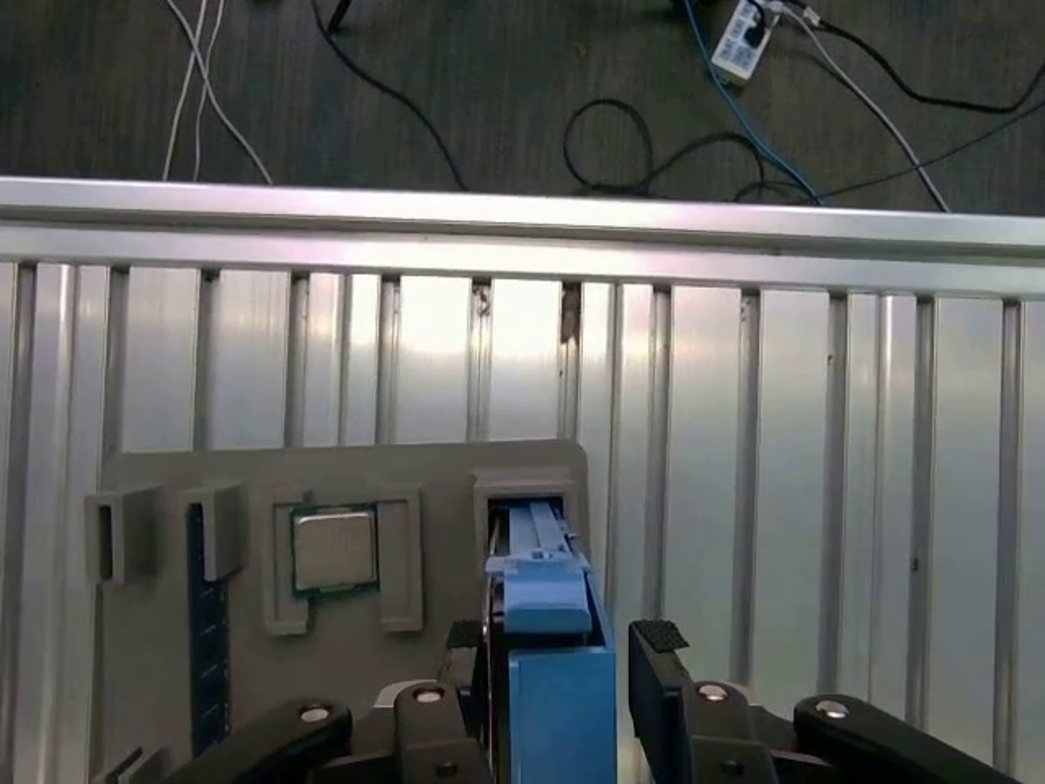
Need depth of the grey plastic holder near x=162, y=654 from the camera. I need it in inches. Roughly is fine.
11 in.
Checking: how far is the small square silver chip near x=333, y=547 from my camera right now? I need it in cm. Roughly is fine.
26 cm.
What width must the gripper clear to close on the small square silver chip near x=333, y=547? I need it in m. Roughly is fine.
0.03 m.
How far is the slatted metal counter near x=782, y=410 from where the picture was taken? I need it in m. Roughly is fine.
0.29 m.
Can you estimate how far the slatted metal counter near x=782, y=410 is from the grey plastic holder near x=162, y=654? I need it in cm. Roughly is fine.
29 cm.
